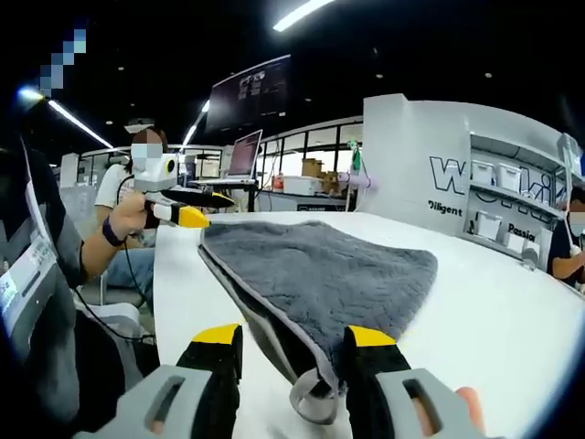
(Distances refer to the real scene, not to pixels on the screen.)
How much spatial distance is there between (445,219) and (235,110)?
2909 mm

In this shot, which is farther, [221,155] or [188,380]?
[221,155]

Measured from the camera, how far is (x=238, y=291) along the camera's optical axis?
20.0cm

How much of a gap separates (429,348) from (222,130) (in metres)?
1.166

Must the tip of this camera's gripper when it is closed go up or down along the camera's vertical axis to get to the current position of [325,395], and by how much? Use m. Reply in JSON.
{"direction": "down", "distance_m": 0.040}

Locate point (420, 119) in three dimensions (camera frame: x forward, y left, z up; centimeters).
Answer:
(209.8, -195.3, 179.9)

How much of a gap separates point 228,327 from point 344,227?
621mm

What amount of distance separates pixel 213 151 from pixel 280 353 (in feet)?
21.718

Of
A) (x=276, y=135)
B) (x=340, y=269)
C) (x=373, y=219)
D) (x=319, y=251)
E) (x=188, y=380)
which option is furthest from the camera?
(x=276, y=135)

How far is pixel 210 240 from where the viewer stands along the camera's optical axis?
12.59 inches

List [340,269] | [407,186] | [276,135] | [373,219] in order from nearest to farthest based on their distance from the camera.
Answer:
[340,269]
[373,219]
[407,186]
[276,135]

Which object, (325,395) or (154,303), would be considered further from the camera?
(154,303)

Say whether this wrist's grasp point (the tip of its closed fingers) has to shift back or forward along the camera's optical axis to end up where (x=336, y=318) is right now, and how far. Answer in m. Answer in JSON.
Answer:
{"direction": "forward", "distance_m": 0.025}

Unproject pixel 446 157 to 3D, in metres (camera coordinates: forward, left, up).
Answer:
(2.006, -2.257, 1.150)

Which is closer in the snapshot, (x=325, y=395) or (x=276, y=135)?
(x=325, y=395)

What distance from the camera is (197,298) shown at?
0.183 meters

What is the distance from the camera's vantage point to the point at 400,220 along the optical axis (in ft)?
8.664

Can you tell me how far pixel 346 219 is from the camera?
2.871ft

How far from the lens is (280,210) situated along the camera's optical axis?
2559mm

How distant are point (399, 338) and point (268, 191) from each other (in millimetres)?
2722

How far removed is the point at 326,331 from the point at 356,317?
0.141ft

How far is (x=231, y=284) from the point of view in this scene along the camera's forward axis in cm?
21.4

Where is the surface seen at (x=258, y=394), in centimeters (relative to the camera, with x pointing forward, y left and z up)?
(8.9, 2.2, -10.0)

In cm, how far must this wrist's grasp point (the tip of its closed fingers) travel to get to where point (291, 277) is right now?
7.7

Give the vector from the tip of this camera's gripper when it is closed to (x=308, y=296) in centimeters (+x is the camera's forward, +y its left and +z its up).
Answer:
(4.4, -0.2, -0.1)

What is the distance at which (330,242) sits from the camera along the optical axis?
0.357 meters

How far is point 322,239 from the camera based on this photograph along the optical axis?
37.8 cm
